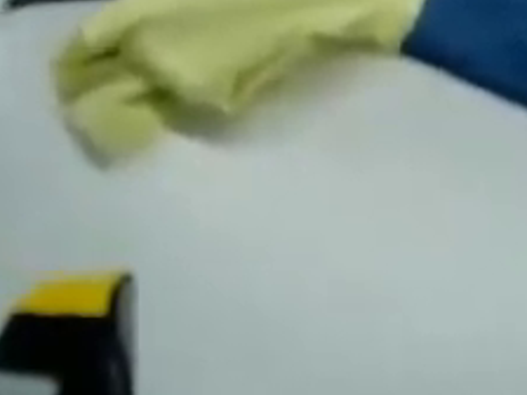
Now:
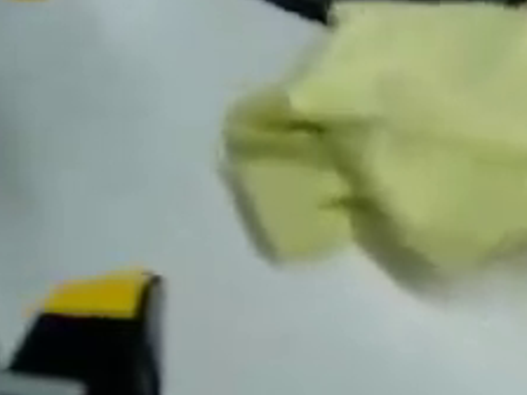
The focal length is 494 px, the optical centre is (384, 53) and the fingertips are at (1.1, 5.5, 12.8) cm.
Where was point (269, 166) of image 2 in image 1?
[88, 97]
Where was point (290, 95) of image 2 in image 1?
[83, 31]
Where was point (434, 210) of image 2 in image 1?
[206, 68]
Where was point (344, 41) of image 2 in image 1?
out of view
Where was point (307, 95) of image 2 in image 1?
[95, 26]
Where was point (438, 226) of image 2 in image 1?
[212, 78]
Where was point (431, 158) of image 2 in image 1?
[201, 34]
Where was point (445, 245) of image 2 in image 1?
[222, 92]
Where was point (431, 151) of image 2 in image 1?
[201, 30]
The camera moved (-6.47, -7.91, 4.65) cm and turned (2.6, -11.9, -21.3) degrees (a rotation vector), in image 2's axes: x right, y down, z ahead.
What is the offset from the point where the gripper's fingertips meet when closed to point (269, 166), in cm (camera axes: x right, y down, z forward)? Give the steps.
Match in image 1: (88, 97)
Lens distortion: too large to triangulate
Depth by eye ≈ 24.6 cm
Right of the camera ≈ -5.9 cm
Down from the camera ≈ 5.8 cm
Offset = (right, down, depth) − fingertips = (-5.9, 5.8, 24.6) − (1.1, 5.5, 12.8) = (-7.0, 0.3, 11.8) cm
Between the fingers? no
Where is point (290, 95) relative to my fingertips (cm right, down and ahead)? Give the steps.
Match in image 1: (83, 31)
Lens distortion: too large to triangulate
Depth by eye ≈ 25.5 cm
Right of the camera = (x − centre x) × depth ÷ focal length = (290 − 384) × 25.5 ÷ 494 = -4.9 cm
Down from the camera = (y − centre y) × depth ÷ focal length = (95 − 53) × 25.5 ÷ 494 = 2.2 cm
Offset = (right, down, depth) − fingertips = (-4.9, 2.2, 25.5) − (1.1, 5.5, 12.8) = (-6.0, -3.3, 12.7) cm
Between the fingers? no
